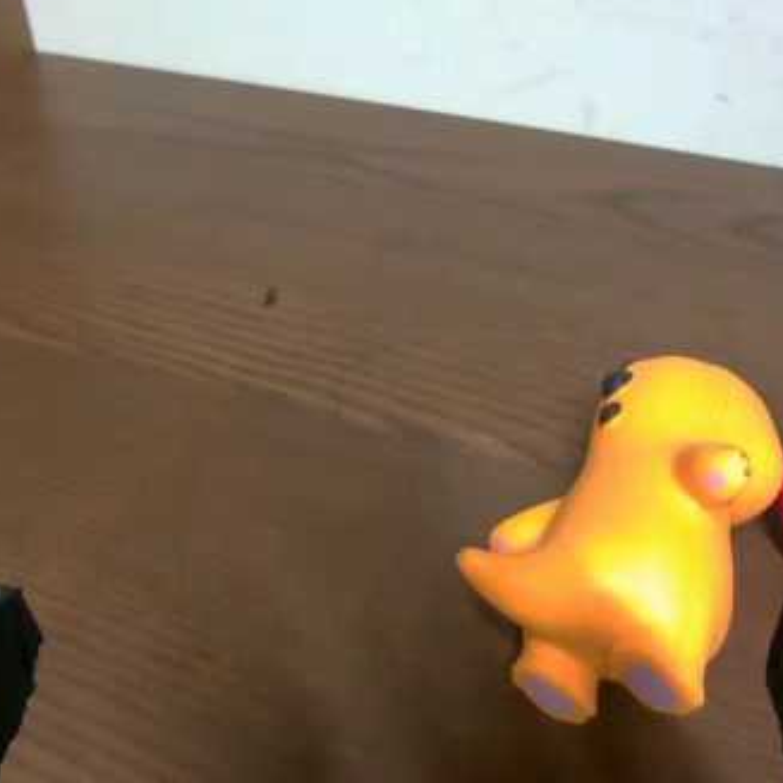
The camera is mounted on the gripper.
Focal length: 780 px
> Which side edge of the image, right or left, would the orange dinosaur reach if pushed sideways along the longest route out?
Left
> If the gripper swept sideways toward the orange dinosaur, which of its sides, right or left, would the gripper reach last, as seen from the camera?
Right
